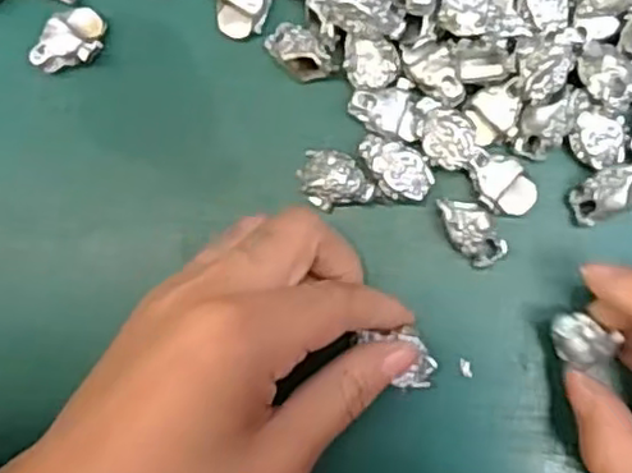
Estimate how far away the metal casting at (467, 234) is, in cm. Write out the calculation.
Edge pixels: (453, 200), (483, 268)
True size: about 2.3 cm
Size in pixels = sqrt((483 - 453)^2 + (268 - 200)^2) = 74 px
Focal length: about 800 px
Depth = focal length * true size / size in pixels = 800 * 2.3 / 74 = 24.9 cm
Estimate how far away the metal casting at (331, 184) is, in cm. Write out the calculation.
Edge pixels: (300, 185), (375, 185)
True size: about 2.4 cm
Size in pixels = 375 - 300 = 75 px
Depth = focal length * true size / size in pixels = 800 * 2.4 / 75 = 25.6 cm
